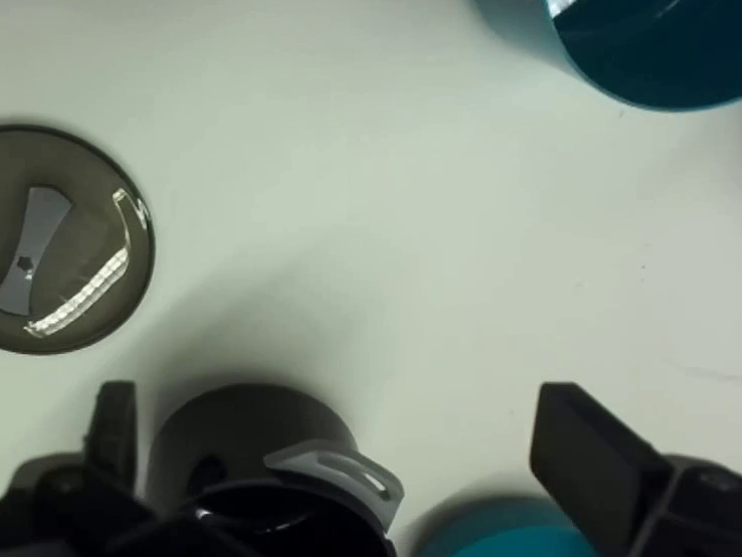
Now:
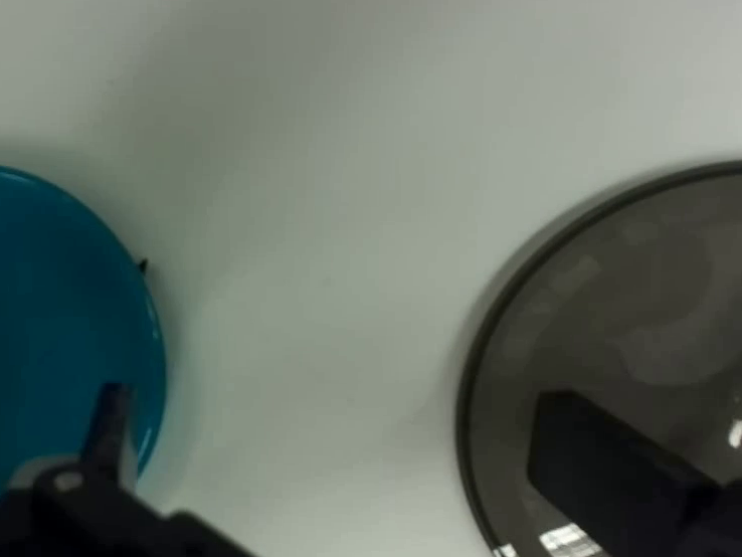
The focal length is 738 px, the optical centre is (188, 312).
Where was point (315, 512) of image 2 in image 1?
out of view
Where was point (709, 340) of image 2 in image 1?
[10, 234]
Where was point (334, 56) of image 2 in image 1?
out of view
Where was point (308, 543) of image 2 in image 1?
out of view
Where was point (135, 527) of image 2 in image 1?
on the gripper
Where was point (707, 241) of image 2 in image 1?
[0, 190]
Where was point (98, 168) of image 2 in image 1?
out of view
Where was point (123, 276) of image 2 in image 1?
out of view
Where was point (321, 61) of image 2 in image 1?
out of view
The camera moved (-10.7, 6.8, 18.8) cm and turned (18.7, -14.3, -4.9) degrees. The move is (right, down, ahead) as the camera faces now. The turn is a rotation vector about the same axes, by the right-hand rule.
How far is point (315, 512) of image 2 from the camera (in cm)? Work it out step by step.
Match in image 1: out of view, so can't triangulate
Depth by eye: about 18.5 cm
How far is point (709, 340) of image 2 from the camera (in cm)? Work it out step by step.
Match in image 1: (10, 234)
Lens distortion: small
Without the rotation = (10, 234) rotated by (-18.7, 14.3, 4.9) degrees = (194, 471)
Disparity in x = 194 - 709 = -515 px
Pixels from centre = 194 - 188 = 6 px
Depth = (focal length * move right - pixels from centre * move ahead) / disparity = (738 * (-10.7) - 6 * 18.8) / (-515) = (-7896.6 - 112.8) / (-515) = -8009.4 / (-515) = 15.6 cm
